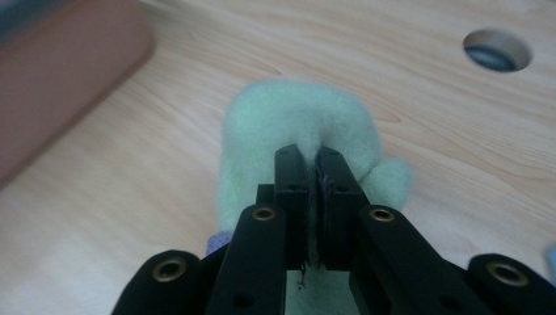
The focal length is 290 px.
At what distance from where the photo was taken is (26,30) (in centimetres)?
16.2

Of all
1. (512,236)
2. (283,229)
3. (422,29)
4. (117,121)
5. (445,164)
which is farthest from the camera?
(422,29)

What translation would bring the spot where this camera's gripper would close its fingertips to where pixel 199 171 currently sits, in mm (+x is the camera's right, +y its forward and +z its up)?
(-62, 82, -3)

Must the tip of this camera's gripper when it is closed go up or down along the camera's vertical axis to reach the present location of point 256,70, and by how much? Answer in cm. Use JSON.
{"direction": "up", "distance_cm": 7.8}

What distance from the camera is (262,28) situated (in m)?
0.259

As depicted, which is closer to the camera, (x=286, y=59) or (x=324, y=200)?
(x=324, y=200)

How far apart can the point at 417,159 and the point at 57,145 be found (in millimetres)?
260

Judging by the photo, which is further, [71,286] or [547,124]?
[547,124]

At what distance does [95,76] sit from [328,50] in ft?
0.608

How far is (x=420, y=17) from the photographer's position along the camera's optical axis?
0.829ft

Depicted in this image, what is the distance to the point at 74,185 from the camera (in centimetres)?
19.6

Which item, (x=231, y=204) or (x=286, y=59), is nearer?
(x=231, y=204)

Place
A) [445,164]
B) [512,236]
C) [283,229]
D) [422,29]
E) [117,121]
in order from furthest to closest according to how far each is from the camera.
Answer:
[422,29], [117,121], [445,164], [512,236], [283,229]

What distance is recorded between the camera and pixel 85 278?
0.166 m

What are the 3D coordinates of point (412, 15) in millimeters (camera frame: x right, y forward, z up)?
(122, 255, 128)

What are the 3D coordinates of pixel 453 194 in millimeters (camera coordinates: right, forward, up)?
(108, 175, -23)

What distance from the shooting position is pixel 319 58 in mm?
237

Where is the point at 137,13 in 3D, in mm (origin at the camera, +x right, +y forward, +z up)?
(-109, 219, 111)

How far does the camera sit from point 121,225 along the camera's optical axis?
180 mm

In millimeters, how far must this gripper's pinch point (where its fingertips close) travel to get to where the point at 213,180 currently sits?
94

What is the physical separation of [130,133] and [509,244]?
0.256 meters

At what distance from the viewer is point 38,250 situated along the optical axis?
17.6cm

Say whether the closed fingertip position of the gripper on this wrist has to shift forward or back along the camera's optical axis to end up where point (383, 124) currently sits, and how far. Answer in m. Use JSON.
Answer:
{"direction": "forward", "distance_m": 0.090}

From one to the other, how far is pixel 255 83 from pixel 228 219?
0.369ft

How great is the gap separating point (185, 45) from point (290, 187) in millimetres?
224

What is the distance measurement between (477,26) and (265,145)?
242 millimetres

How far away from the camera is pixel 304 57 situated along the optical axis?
0.782 ft
